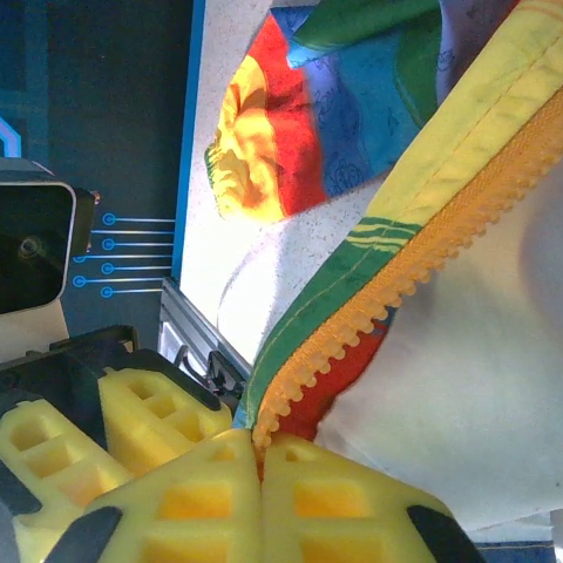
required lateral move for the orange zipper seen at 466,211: Right
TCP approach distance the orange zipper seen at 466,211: 18 mm
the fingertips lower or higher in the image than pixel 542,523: Higher
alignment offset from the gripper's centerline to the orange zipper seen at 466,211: 39 mm right, then 46 mm up
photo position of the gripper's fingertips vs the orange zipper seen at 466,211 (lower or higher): Lower
